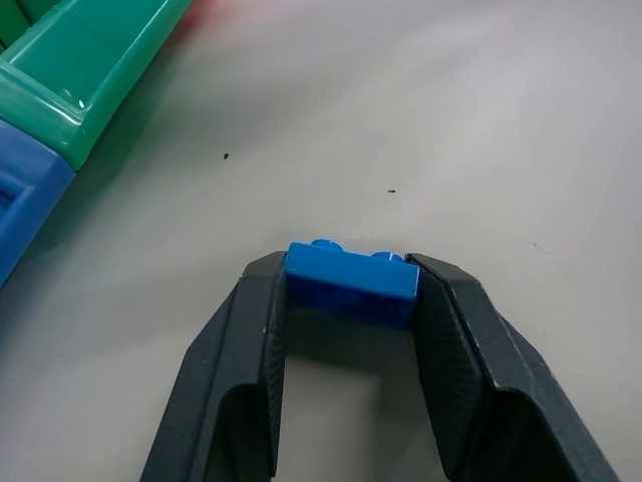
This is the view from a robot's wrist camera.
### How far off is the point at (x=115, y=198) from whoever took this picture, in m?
Roughly 0.131 m

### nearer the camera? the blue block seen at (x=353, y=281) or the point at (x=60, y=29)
The blue block seen at (x=353, y=281)

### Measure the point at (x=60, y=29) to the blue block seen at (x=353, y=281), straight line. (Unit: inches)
Roughly 4.4 in

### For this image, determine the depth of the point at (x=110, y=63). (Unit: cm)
Roughly 12.1 cm

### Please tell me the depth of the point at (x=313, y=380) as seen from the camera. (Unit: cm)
Roughly 9.2 cm

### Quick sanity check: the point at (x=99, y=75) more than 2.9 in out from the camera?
Yep

